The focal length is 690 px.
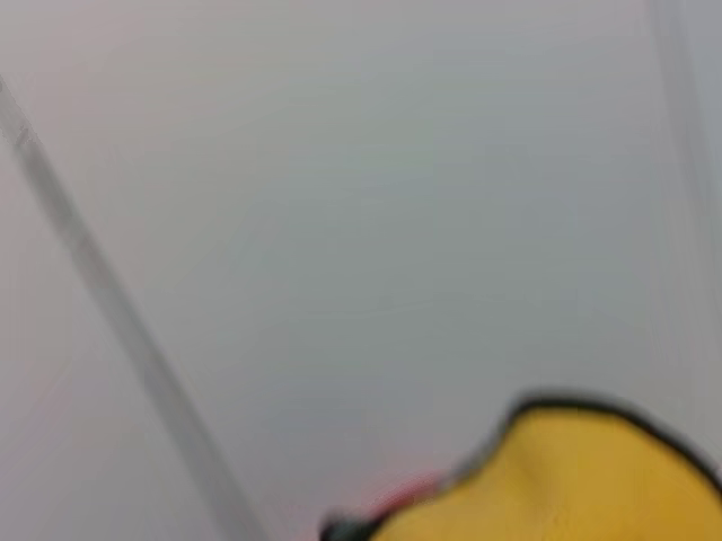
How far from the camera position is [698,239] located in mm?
370

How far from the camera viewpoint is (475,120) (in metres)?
0.337

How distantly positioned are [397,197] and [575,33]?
113 mm

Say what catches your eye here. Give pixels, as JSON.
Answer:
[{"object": "towel", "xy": [574, 484]}]

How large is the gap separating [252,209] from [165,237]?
44 mm

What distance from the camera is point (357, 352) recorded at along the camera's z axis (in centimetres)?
36.2

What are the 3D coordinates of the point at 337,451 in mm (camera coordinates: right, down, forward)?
(-9, 100, 385)

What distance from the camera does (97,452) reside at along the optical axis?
342 millimetres

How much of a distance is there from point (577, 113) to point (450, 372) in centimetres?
14.8

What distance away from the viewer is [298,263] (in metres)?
0.343

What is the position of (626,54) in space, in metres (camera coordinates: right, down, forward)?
(0.131, -0.105, 0.333)

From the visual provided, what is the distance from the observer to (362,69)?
12.68 inches

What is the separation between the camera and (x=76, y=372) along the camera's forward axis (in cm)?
33.3

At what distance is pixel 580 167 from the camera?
1.139ft

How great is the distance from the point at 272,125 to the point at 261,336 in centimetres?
10.8
